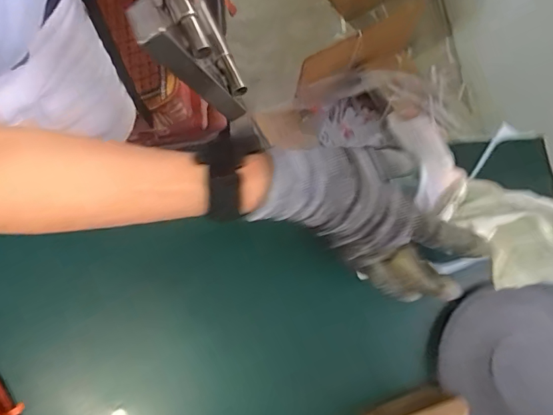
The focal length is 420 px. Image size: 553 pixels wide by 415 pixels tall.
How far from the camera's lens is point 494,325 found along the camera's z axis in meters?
0.478

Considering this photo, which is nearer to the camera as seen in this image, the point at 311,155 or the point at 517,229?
the point at 311,155

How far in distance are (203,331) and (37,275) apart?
0.210m

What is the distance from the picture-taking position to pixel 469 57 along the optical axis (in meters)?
1.378

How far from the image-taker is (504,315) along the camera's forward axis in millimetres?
478

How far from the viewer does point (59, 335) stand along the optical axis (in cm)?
46.0

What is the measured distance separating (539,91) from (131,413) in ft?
3.910

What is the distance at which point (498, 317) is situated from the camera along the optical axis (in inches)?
18.82

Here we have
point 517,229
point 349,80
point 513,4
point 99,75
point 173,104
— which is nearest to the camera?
point 517,229

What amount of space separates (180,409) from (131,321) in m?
0.115

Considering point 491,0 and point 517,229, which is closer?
point 517,229

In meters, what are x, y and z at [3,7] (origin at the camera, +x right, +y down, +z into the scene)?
(-0.225, -0.165, 0.330)

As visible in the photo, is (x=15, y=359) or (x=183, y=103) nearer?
(x=15, y=359)

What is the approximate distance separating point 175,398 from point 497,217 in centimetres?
37.7

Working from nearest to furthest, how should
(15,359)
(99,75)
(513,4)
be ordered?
(15,359)
(99,75)
(513,4)

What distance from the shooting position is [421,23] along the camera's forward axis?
153.6 cm

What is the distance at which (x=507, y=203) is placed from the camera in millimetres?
372

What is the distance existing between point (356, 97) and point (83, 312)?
859 mm

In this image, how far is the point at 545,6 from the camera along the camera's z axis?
110.8cm

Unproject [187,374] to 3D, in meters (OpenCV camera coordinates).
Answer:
(-0.105, 0.195, 0.478)

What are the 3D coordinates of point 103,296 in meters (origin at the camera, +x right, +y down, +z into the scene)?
(-0.213, 0.109, 0.493)

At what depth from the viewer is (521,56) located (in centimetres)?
119.6

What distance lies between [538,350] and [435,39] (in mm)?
1265
